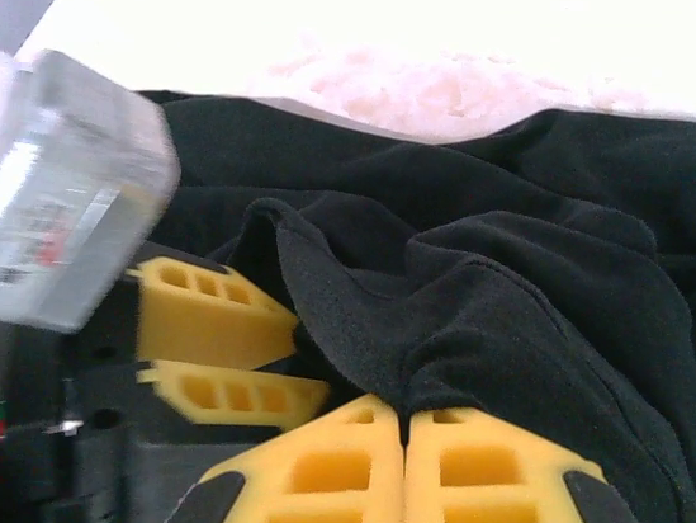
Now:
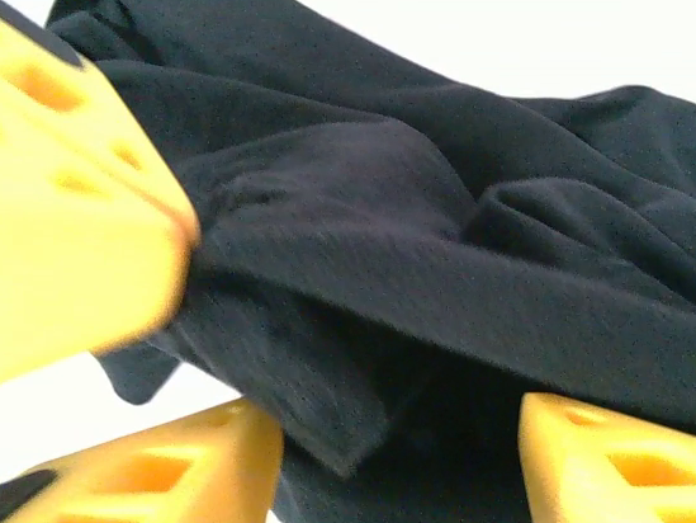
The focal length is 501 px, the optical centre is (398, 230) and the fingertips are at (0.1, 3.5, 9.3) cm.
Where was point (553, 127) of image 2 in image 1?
[483, 167]
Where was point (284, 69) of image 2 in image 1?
[257, 165]
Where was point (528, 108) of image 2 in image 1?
[460, 152]
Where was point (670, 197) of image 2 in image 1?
[582, 207]
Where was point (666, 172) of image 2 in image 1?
[579, 182]
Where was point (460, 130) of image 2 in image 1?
[409, 187]
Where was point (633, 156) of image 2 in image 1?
[552, 176]
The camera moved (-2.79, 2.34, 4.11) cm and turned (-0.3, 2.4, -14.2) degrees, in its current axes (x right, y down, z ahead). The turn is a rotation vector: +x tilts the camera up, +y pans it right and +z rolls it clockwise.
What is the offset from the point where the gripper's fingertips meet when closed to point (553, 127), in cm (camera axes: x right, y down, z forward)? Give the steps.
Same point in image 1: (483, 167)
Lens distortion: small
Corrected for the turn = (483, 167) rotated by (0.3, -2.4, 14.2) degrees = (475, 185)
Parallax in x = 475 - 553 = -78 px
Pixels from centre = 475 - 398 = 77 px
Depth = (focal length * move right - pixels from centre * move ahead) / parallax = (501 * (-2.79) - 77 * 4.11) / (-78) = (-1397.79 - 316.47) / (-78) = -1714.26 / (-78) = 22.0 cm
Right of the camera = (x - centre x) * depth / focal length = (553 - 398) * 22.0 / 501 = 6.8 cm
Down from the camera = (y - centre y) * depth / focal length = (127 - 230) * 22.0 / 501 = -4.5 cm
Offset = (right, down, depth) - fingertips = (6.8, -4.5, 22.0) - (0.1, 3.5, 9.3) = (6.7, -8.0, 12.7) cm
Between the fingers? no
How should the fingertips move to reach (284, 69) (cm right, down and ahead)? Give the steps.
Same point in image 1: (257, 165)
Lens distortion: small
Corrected for the turn = (257, 165) rotated by (0.3, -2.4, 14.2) degrees = (255, 126)
Parallax in y = 126 - 69 = 57 px
Pixels from centre = 126 - 230 = -104 px
Depth = (focal length * move down - pixels from centre * move ahead) / parallax = (501 * 2.34 - (-104) * 4.11) / 57 = (1172.34 - (-427.44)) / 57 = 1599.78 / 57 = 28.1 cm
Right of the camera = (x - centre x) * depth / focal length = (284 - 398) * 28.1 / 501 = -6.4 cm
Down from the camera = (y - centre y) * depth / focal length = (69 - 230) * 28.1 / 501 = -9.0 cm
Offset = (right, down, depth) - fingertips = (-6.4, -9.0, 28.1) - (0.1, 3.5, 9.3) = (-6.5, -12.5, 18.8) cm
Between the fingers? no
